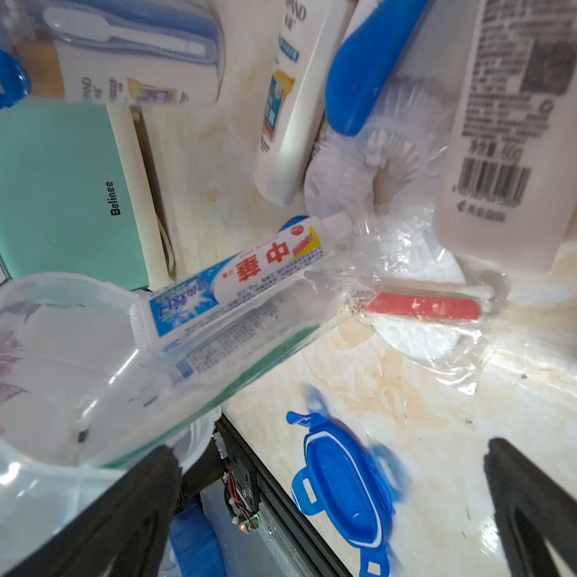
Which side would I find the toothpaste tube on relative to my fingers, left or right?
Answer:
Left
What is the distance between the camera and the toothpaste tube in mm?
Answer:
121 millimetres
